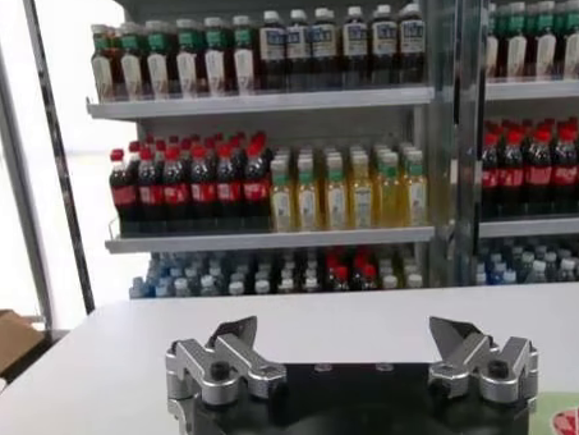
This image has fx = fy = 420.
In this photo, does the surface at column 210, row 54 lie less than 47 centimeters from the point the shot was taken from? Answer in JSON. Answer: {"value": false}
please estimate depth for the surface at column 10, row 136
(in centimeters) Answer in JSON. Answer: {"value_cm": 177}
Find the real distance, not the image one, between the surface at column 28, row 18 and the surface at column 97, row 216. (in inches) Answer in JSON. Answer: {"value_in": 38}
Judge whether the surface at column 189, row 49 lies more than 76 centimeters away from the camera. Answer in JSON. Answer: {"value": true}
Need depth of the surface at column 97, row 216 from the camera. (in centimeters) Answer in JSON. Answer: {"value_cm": 177}
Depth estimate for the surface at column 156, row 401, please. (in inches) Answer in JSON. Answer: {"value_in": 17}
